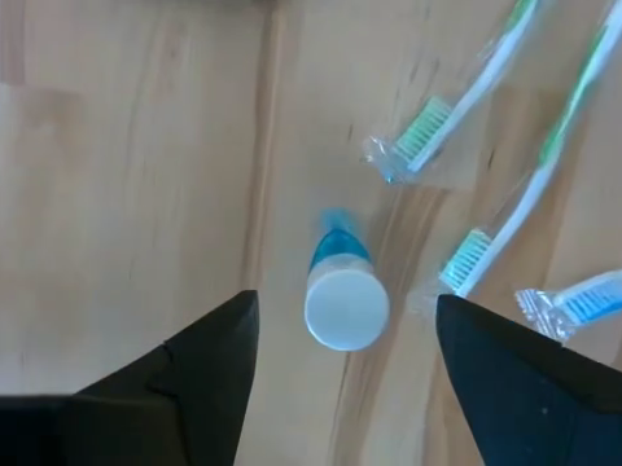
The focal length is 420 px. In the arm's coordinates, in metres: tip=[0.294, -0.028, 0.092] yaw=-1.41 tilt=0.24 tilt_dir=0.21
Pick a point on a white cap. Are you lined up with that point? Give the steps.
White cap: pixel (345, 295)
Going straight down, the gripper lands at: (344, 290)
Offset right in the picture ≈ 0.001 m
Offset up in the picture ≈ -0.002 m
Picture right, in the arm's axes = (cos(yaw), sin(yaw)) = (cos(-1.41), sin(-1.41)) = (0.160, -0.987)
Picture up, in the arm's axes = (-sin(yaw), cos(yaw)) = (0.987, 0.160)
Move = offset right · picture right + offset up · picture up = 0.001 · (0.160, -0.987) + (-0.002) · (0.987, 0.160) = (-0.002, -0.001) m
Target = tip + move = (0.294, -0.028) + (-0.002, -0.001) = (0.292, -0.029) m
Length of the move = √((-0.002)² + (-0.001)²) = 0.002 m
Lined up (within 0.02 m)? 0.002 < 0.02, so yes
